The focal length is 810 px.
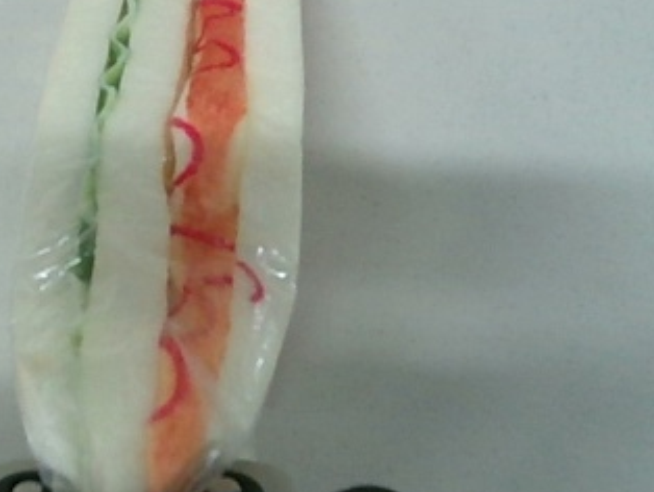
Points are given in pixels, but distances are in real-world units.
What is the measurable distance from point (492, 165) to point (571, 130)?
0.023 meters

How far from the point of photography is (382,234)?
22.6cm

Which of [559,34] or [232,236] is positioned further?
[559,34]

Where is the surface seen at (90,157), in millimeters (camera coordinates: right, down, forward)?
(-40, -15, 131)

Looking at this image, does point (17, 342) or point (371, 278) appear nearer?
point (17, 342)

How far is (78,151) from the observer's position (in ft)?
0.432

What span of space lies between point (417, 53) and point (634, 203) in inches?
2.84

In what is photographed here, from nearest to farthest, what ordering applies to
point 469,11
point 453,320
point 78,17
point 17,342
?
point 17,342 < point 78,17 < point 469,11 < point 453,320

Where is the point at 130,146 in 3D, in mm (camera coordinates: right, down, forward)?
(-32, -16, 130)

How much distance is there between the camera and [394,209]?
0.737 feet

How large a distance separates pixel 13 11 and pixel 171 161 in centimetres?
10.0

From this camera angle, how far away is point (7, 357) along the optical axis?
225 mm

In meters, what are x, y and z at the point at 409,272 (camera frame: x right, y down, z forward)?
(0.022, 0.007, 0.230)

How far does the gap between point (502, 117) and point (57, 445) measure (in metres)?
0.150

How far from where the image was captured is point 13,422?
0.230 metres

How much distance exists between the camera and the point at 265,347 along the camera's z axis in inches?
4.93

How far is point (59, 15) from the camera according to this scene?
0.656ft

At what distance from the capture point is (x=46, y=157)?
0.431ft

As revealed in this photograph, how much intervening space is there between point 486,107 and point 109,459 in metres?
0.146

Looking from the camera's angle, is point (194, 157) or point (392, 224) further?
point (392, 224)

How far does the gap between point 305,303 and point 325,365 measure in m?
0.020

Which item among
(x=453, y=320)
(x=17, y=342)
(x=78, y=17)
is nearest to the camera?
(x=17, y=342)

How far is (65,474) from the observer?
114 mm
